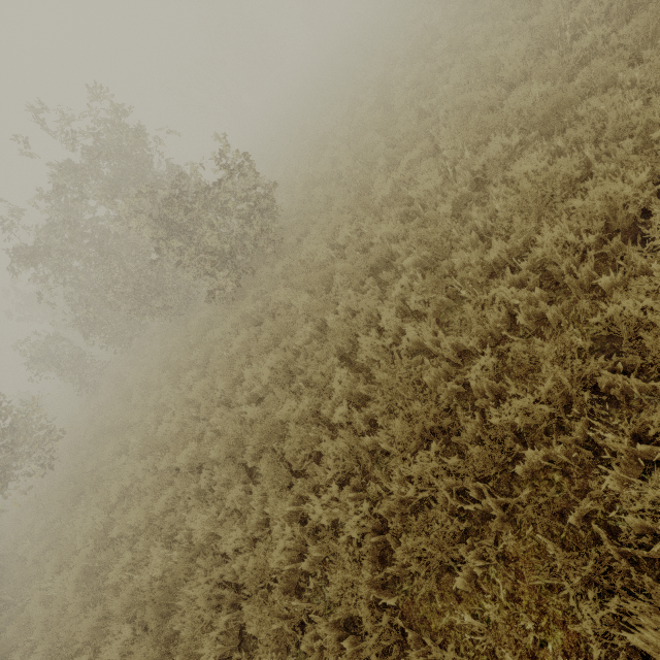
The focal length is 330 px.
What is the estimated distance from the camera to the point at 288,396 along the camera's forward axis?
6.07 metres

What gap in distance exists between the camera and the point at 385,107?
36.9 feet

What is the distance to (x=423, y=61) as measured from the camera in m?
10.0

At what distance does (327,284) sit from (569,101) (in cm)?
498

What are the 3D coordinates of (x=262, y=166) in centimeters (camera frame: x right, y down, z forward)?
(-440, -1064, 2148)

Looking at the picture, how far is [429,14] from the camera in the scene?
1275 centimetres

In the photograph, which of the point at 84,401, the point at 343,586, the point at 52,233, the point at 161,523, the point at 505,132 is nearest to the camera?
the point at 343,586

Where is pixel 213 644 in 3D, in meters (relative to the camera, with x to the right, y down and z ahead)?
(-1.46, 3.94, 4.14)

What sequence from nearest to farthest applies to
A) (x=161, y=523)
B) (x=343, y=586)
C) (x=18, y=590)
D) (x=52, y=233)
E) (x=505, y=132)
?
(x=343, y=586), (x=505, y=132), (x=161, y=523), (x=18, y=590), (x=52, y=233)

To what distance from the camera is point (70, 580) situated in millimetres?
7367

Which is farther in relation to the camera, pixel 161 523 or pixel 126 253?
pixel 126 253

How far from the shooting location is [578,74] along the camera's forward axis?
550cm

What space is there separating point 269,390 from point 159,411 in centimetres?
491

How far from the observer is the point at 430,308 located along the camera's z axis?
498 centimetres

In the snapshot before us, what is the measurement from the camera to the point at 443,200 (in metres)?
6.17

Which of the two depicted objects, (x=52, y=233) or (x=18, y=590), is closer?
(x=18, y=590)

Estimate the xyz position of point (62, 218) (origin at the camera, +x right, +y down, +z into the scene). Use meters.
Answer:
(-10.33, -4.32, 12.73)

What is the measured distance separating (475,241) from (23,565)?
52.9 feet

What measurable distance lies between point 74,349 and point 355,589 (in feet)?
66.9

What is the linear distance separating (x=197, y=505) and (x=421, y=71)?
1318cm

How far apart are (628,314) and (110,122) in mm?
15700

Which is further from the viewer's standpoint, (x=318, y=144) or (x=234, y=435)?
(x=318, y=144)

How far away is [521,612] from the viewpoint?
105 inches
